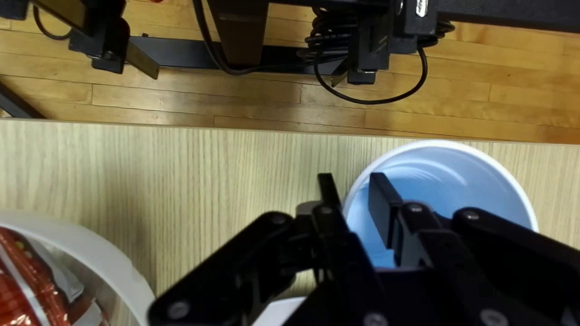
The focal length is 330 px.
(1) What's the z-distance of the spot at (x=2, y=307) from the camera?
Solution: About 15.9 centimeters.
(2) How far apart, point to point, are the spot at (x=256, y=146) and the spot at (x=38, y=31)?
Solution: About 99.1 centimeters.
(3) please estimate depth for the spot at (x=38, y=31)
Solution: About 90.7 centimeters.
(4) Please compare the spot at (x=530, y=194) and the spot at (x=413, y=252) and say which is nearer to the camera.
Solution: The spot at (x=413, y=252).
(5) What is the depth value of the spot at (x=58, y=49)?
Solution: About 91.6 centimeters.
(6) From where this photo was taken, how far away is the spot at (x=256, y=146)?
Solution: About 25.7 centimeters.
